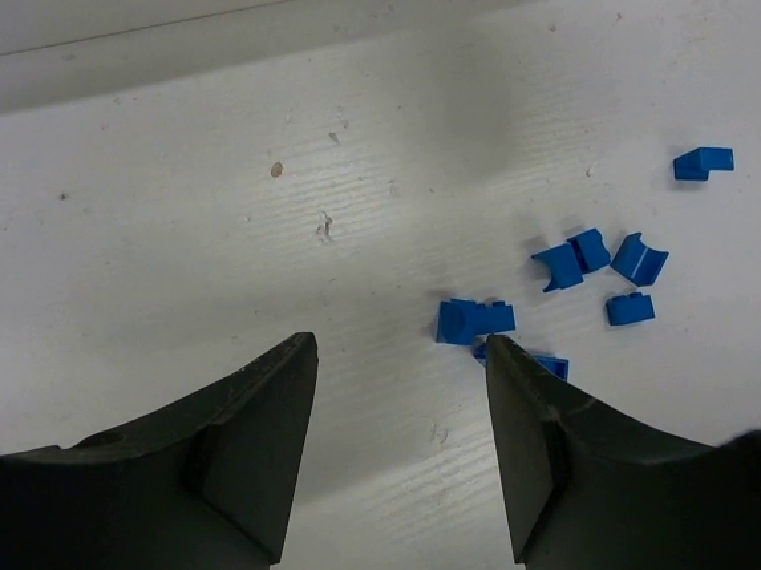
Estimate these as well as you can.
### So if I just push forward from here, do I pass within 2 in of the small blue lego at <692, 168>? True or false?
False.

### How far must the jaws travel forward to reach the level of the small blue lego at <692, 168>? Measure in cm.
9.2

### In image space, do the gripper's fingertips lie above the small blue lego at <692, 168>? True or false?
False.

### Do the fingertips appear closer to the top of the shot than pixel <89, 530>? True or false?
True.

